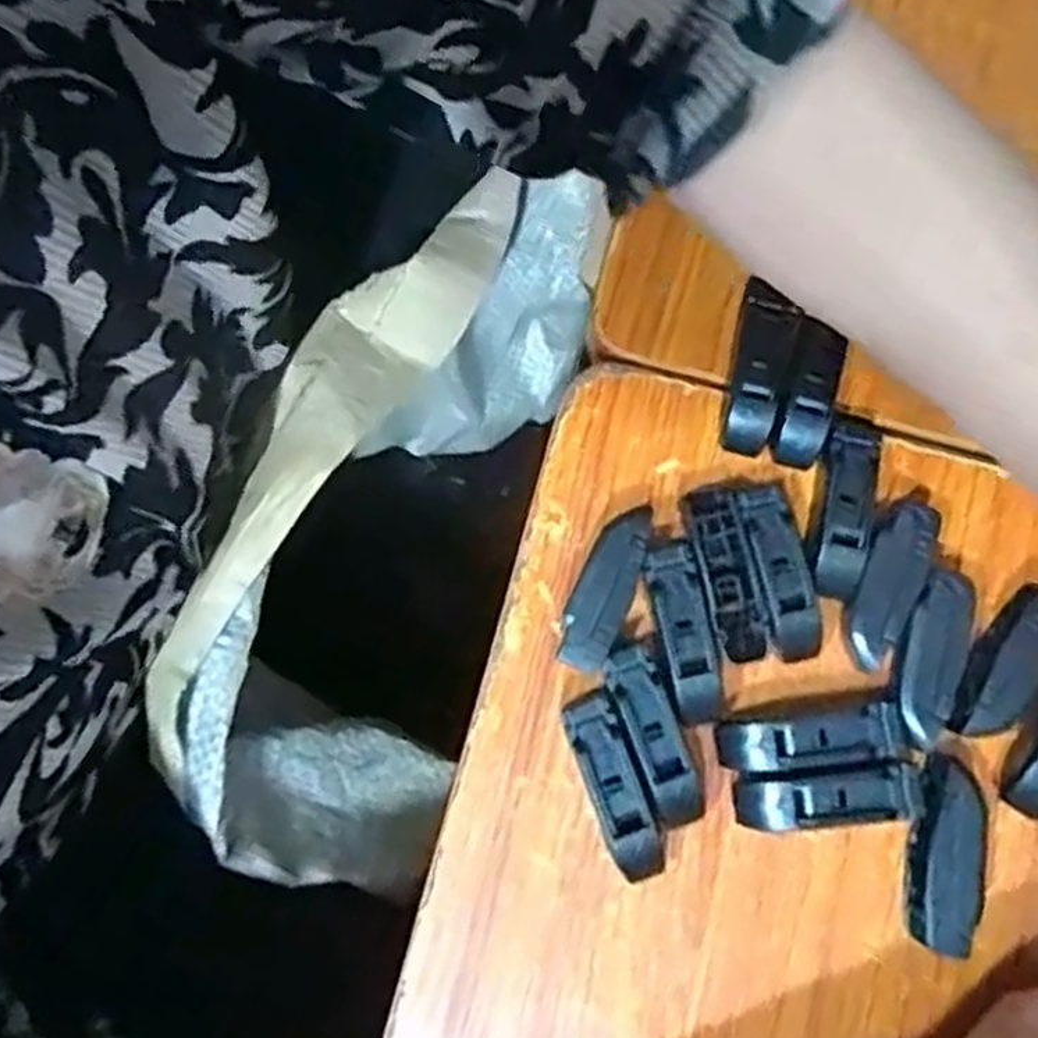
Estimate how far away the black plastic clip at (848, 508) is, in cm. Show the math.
Endpoints: (861, 420), (827, 598)
Real size ≈ 5.9 cm
Size in pixels = √((861 − 827)² + (598 − 420)²) = 181 px
Focal length ≈ 980 px
Depth = focal length × real size ÷ size in pixels = 980 × 5.9 ÷ 181 = 31.9 cm
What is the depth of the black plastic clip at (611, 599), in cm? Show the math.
Endpoints: (638, 507), (579, 671)
Real size ≈ 5.6 cm
Size in pixels = √((638 − 579)² + (671 − 507)²) = 174 px
Depth = focal length × real size ÷ size in pixels = 980 × 5.6 ÷ 174 = 31.5 cm
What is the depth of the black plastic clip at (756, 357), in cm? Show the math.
Endpoints: (774, 291), (741, 455)
Real size ≈ 5.7 cm
Size in pixels = √((774 − 741)² + (455 − 291)²) = 167 px
Depth = focal length × real size ÷ size in pixels = 980 × 5.7 ÷ 167 = 33.4 cm
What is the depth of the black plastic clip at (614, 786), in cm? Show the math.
Endpoints: (578, 699), (648, 878)
Real size ≈ 5.9 cm
Size in pixels = √((648 − 578)² + (878 − 699)²) = 192 px
Depth = focal length × real size ÷ size in pixels = 980 × 5.9 ÷ 192 = 30.1 cm
